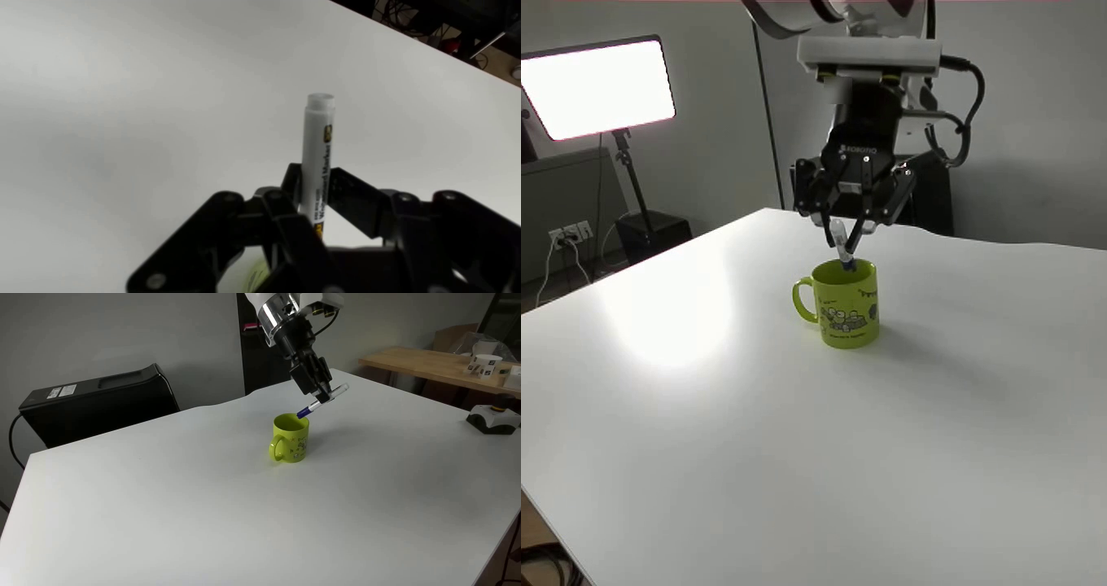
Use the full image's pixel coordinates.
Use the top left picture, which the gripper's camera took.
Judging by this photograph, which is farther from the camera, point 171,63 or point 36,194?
point 171,63

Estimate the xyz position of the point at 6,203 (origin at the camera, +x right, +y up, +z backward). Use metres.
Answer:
(-0.240, -0.052, -0.281)

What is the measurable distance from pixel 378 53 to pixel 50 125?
0.410m

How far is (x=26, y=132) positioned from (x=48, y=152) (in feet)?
0.106

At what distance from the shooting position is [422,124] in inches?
15.25

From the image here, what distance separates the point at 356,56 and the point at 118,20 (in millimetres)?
310

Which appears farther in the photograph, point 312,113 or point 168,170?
point 168,170

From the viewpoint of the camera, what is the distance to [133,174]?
308mm

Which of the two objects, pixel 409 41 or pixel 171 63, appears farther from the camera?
pixel 409 41

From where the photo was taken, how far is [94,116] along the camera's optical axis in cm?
32.2

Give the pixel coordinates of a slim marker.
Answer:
[317,155]

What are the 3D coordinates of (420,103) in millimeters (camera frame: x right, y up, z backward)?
(211, 59, -399)

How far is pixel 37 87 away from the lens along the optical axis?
0.323 meters

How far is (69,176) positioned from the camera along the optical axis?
0.979 ft

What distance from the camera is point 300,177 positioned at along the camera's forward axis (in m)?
0.152

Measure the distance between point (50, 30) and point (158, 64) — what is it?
0.423ft

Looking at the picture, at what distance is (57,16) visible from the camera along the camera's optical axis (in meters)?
0.354

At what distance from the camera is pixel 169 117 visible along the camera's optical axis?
336 mm
